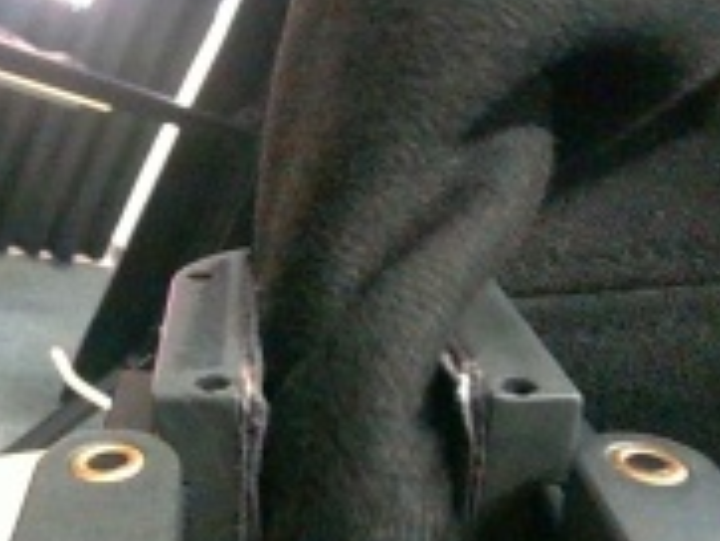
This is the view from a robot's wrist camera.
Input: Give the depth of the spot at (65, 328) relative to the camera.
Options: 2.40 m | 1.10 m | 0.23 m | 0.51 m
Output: 2.40 m
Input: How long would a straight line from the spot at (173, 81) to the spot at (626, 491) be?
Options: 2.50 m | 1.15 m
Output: 2.50 m
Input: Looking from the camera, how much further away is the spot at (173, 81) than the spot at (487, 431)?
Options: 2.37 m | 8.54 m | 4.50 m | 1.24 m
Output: 2.37 m
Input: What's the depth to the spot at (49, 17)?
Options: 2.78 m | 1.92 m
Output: 1.92 m
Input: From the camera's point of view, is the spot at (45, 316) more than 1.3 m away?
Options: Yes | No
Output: Yes
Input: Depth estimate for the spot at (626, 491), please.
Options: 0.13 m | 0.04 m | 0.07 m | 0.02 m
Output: 0.07 m
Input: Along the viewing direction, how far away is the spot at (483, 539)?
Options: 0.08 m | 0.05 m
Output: 0.08 m
